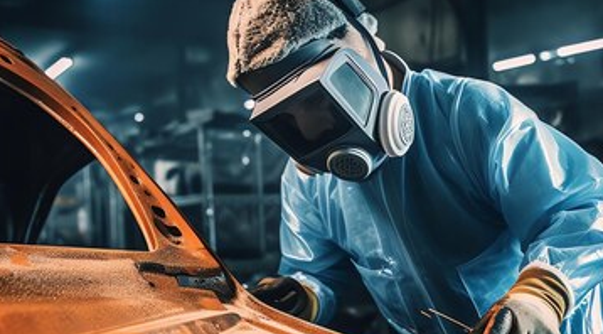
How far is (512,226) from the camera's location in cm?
178

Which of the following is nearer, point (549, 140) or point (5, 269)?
point (5, 269)

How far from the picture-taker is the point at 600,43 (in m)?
7.32

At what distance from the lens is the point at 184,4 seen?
7.61m

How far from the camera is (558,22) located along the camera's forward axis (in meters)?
7.65

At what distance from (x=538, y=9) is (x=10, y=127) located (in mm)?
6768

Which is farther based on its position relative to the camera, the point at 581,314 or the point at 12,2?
the point at 12,2

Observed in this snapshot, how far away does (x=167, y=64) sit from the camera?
348 inches

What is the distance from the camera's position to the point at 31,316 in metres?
0.98

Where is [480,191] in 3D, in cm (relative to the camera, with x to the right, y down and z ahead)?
(49, 7, 192)

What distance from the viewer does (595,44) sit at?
7.36 metres

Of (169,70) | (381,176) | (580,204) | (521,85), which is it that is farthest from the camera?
(169,70)

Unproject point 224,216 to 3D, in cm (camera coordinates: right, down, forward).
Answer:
(-72, 47, 683)

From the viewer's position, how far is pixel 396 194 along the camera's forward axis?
2017mm

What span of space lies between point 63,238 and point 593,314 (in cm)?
991

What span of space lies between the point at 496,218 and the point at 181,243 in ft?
2.96

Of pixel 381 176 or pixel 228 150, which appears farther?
pixel 228 150

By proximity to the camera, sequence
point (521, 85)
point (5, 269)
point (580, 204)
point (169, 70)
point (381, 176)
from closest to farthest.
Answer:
point (5, 269) < point (580, 204) < point (381, 176) < point (521, 85) < point (169, 70)

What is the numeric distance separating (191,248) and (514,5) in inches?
273

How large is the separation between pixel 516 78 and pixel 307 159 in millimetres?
6257

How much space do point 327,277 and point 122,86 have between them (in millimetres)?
8023

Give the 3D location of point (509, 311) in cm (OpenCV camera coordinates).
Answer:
(42, 29, 142)

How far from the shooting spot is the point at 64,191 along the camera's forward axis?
1134 cm
